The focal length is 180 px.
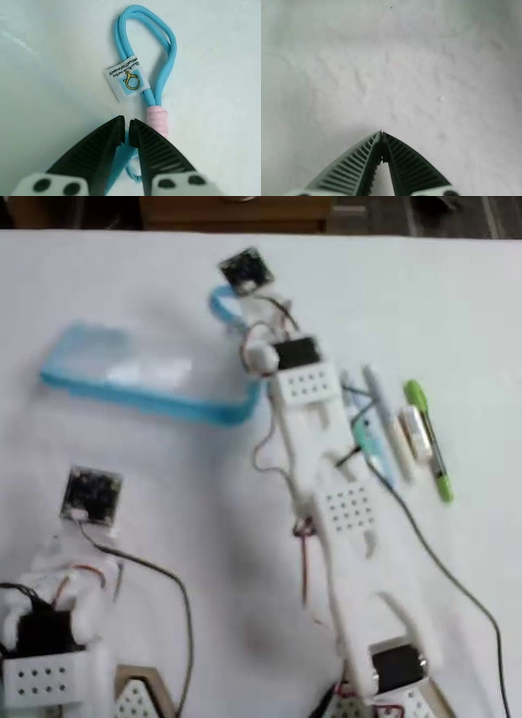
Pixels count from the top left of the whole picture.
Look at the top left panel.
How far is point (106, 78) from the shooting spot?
0.15m

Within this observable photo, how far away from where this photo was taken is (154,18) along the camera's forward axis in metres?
0.16

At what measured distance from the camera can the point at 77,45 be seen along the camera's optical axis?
0.15m

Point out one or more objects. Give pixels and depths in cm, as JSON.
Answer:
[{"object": "strap", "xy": [172, 49], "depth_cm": 16.1}]

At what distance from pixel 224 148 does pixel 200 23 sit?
0.11 meters

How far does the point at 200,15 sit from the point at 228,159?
131 millimetres

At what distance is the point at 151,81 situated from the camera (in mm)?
162

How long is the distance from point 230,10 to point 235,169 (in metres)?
0.15

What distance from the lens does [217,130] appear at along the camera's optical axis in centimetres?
16.0

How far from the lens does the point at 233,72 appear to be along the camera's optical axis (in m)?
0.17

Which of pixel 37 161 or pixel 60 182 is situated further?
pixel 37 161

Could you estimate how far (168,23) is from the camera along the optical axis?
6.59 inches

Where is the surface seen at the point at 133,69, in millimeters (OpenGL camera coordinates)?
(4, 22, -156)

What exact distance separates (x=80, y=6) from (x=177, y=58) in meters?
0.09

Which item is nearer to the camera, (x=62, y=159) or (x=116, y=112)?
(x=62, y=159)

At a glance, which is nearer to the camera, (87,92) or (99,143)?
(99,143)

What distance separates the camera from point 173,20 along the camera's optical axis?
16.8 cm

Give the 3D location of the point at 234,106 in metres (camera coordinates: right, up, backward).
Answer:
(0.095, -0.010, -0.166)
